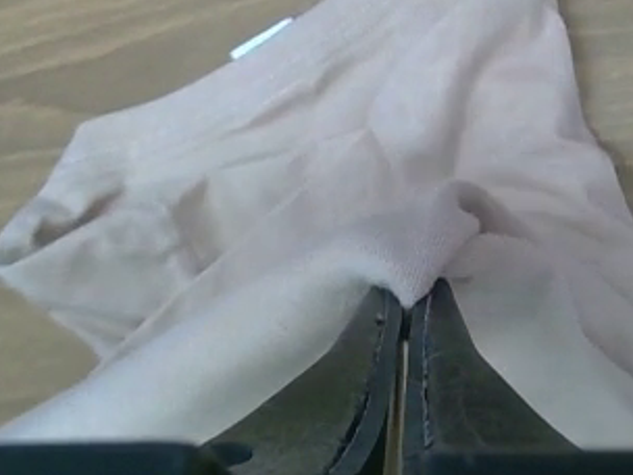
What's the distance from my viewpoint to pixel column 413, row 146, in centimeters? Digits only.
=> 30.0
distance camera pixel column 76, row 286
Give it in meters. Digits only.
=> 0.355
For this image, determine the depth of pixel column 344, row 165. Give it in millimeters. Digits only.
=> 318
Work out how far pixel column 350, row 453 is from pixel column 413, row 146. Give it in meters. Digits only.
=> 0.233
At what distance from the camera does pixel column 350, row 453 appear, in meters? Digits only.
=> 0.076
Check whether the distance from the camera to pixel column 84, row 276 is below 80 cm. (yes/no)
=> yes
